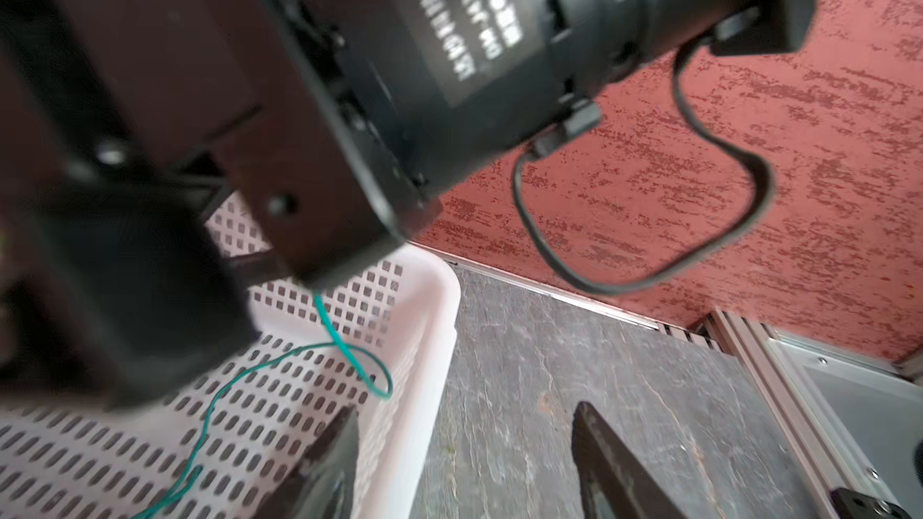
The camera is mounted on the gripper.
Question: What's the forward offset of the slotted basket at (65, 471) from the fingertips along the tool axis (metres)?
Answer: 0.062 metres.

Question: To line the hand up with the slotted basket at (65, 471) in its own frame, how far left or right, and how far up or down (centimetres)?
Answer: 23.7 centimetres to the left; 13.0 centimetres down.

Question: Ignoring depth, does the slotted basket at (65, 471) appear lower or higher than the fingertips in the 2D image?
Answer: Lower.

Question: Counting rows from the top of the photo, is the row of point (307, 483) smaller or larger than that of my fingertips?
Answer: Larger.

